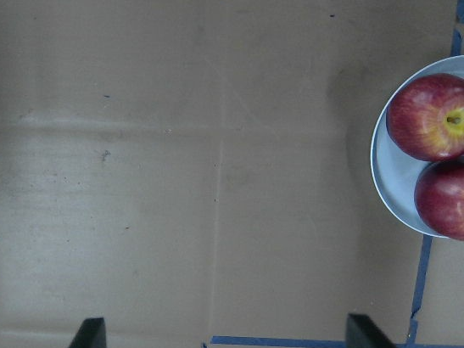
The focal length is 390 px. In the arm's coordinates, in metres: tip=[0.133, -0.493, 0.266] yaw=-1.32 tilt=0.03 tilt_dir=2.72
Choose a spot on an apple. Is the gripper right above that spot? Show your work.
Apple: at (425, 111)
Spot straight below the gripper: (211, 208)
Offset right in the picture ~ 0.184 m
Offset up in the picture ~ 0.095 m
Picture right, in the arm's axes = (cos(yaw), sin(yaw)) = (cos(-1.32), sin(-1.32)) = (0.248, -0.969)
Picture up, in the arm's axes = (-sin(yaw), cos(yaw)) = (0.969, 0.248)
Move = offset right * picture right + offset up * picture up = 0.184 * (0.248, -0.969) + 0.095 * (0.969, 0.248) = (0.138, -0.155) m
Target = tip + move = (0.133, -0.493) + (0.138, -0.155) = (0.271, -0.648) m
Distance to move = sqrt(0.138**2 + (-0.155)**2) = 0.208 m
Lined up (within 0.02 m)? 0.208 >= 0.02, so no
